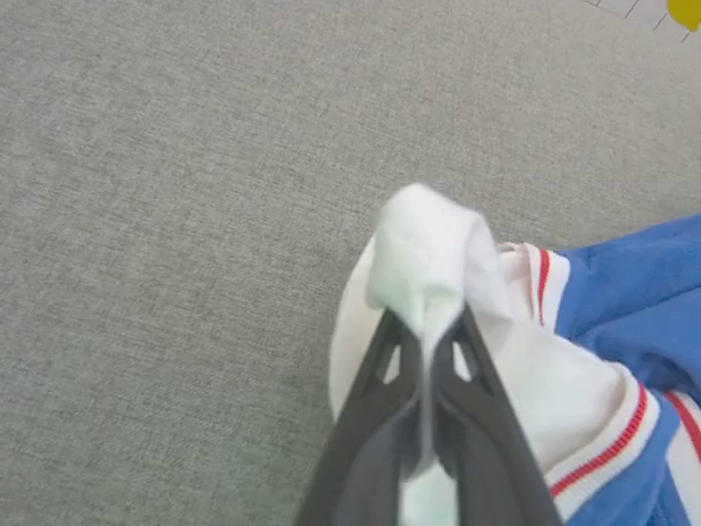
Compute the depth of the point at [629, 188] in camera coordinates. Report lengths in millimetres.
239

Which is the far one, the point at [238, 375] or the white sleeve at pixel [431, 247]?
point at [238, 375]

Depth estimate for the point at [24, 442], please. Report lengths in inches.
5.8

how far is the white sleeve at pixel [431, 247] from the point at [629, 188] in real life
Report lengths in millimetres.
190

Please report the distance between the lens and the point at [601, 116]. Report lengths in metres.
0.265

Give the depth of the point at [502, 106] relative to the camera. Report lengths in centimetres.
25.0

